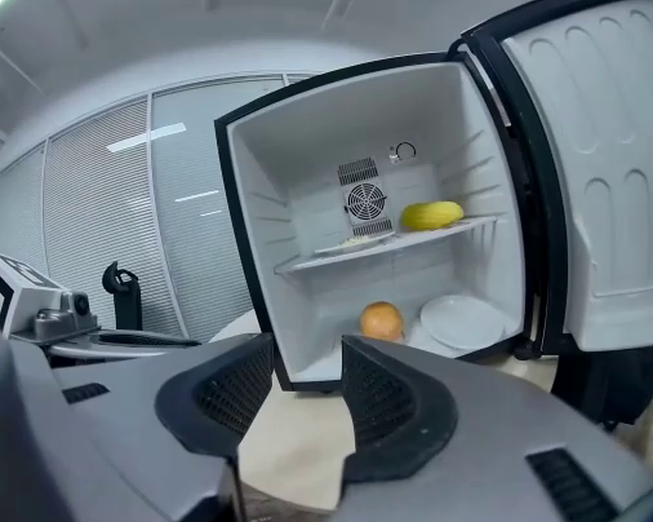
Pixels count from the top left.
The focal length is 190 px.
How far away from the viewer does point (275, 66) sit (cm)? Format: JSON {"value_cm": 118.3}
Estimate, in the real 3D scene, the distance from point (416, 133) to point (412, 337). Measure in cm. Format: JSON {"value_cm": 41.5}
Please tell me the depth of the orange located at (380, 319) as seen from the camera. Measure in cm. Format: JSON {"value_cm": 30.3}
What distance separates point (275, 66) from the orange located at (380, 319) (cm)? Format: JSON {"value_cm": 203.8}
Depth estimate for point (377, 366), please. Measure in cm. Format: JSON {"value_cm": 7.4}
What margin of depth does point (387, 266) have over point (265, 135) (cm)? Format: JSON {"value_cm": 17.7}
